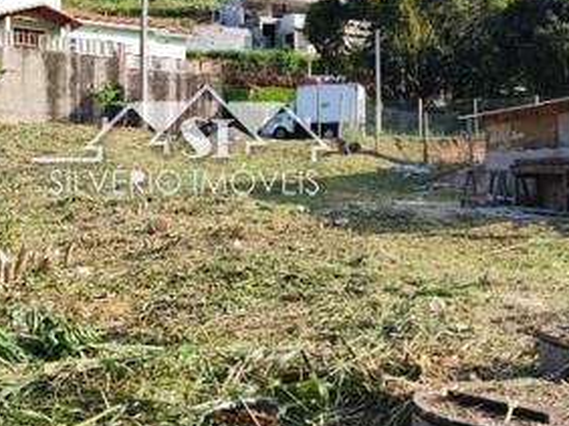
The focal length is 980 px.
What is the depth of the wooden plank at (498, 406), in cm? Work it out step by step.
Endpoints: (445, 394), (550, 422)
Real size ≈ 30.7 cm
Apparent size = sqrt((550 - 445)^2 + (422 - 394)^2) = 109 px
Distance from the camera = focal length * real size / apparent size = 980 * 30.7 / 109 = 276.0 cm
